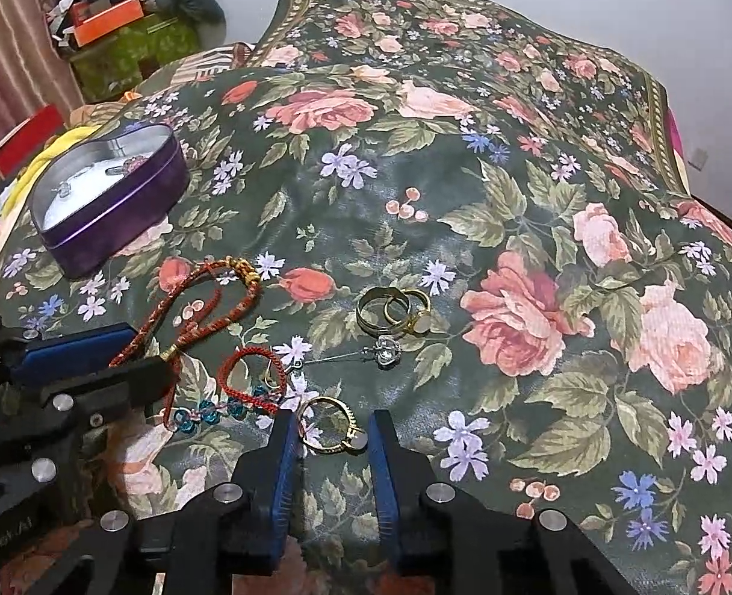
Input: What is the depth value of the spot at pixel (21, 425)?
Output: 6.3 centimetres from the camera.
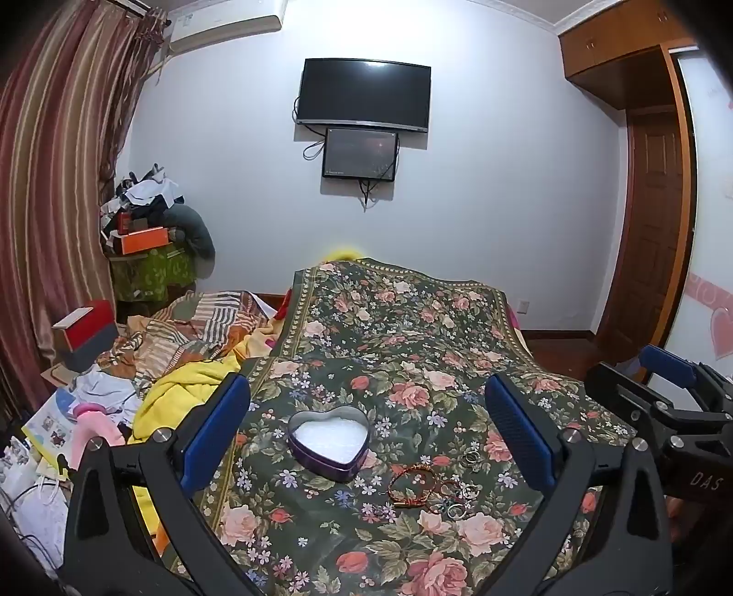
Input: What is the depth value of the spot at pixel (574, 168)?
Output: 144.6 centimetres from the camera.
